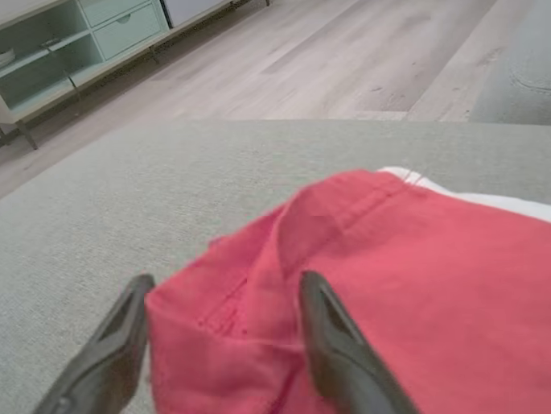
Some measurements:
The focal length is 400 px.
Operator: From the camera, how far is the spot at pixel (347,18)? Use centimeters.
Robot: 208.2 cm
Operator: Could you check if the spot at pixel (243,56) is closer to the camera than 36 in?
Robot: no
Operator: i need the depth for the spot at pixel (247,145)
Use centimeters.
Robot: 35.2 cm
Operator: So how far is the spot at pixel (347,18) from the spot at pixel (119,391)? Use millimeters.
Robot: 2248 mm
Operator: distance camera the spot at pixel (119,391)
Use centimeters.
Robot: 7.2 cm
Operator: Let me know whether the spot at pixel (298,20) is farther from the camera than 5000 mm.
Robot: no
